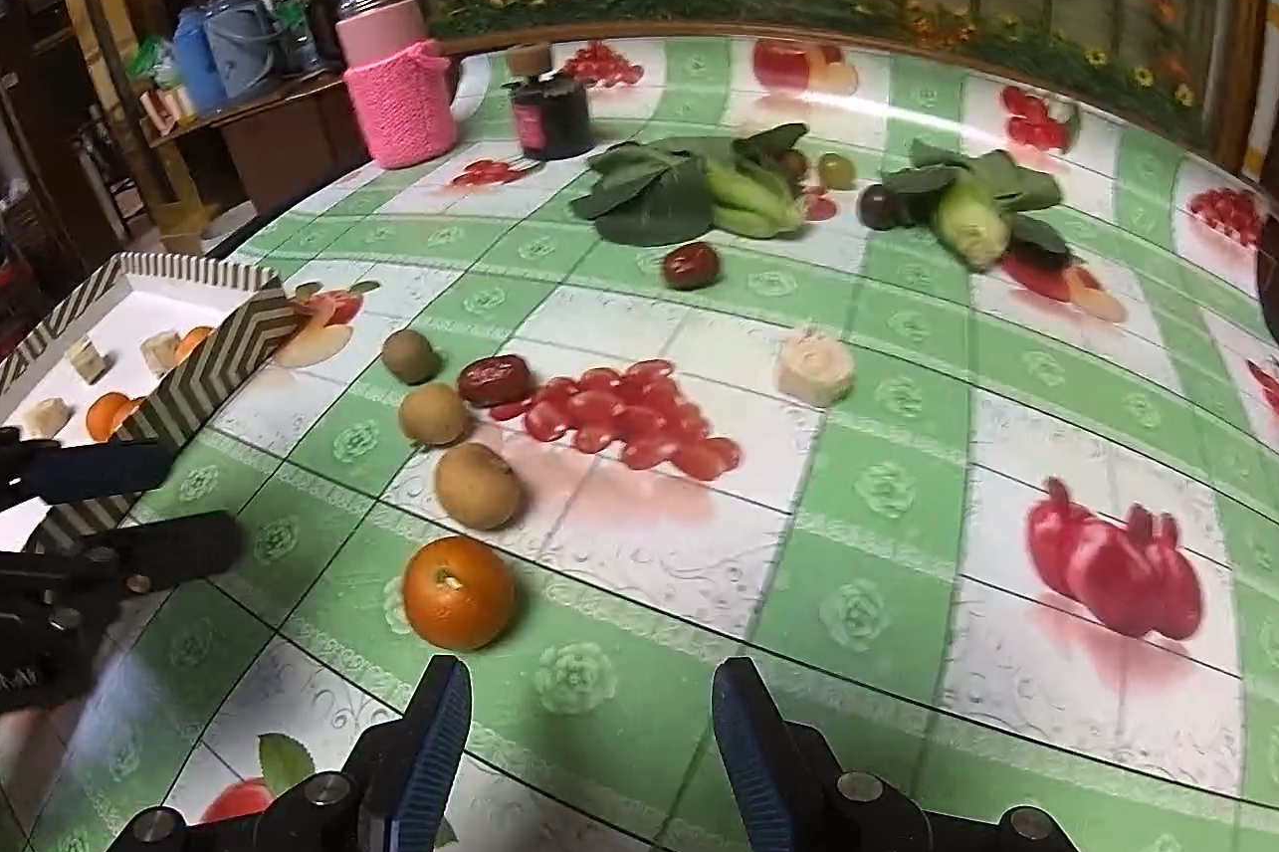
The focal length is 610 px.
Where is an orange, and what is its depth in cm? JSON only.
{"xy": [458, 589], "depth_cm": 15.3}
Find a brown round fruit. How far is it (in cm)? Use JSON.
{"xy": [474, 481], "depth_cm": 18.1}
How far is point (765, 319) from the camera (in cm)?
24.6
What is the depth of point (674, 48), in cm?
41.0
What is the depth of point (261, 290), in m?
0.259
